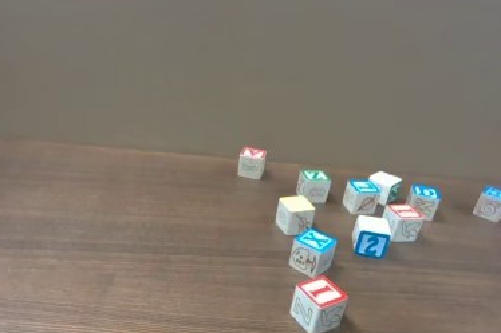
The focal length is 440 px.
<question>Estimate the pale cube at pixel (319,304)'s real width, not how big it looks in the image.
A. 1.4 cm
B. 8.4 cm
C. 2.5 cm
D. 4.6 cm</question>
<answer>D. 4.6 cm</answer>
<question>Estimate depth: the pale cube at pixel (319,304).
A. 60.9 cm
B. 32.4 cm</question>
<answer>B. 32.4 cm</answer>
